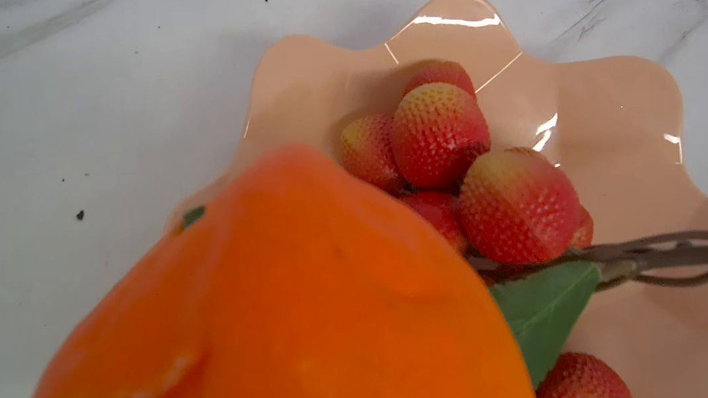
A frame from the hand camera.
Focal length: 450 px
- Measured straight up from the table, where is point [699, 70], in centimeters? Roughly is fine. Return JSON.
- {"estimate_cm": 0}
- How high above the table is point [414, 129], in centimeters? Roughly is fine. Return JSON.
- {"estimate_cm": 8}
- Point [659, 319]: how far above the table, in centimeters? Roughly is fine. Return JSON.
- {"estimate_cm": 3}
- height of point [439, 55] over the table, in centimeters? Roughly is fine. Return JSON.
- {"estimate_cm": 5}
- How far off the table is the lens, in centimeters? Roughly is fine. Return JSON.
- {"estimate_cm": 23}
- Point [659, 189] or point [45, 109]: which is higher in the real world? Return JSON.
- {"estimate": "point [659, 189]"}
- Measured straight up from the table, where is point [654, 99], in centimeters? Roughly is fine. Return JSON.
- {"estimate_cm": 7}
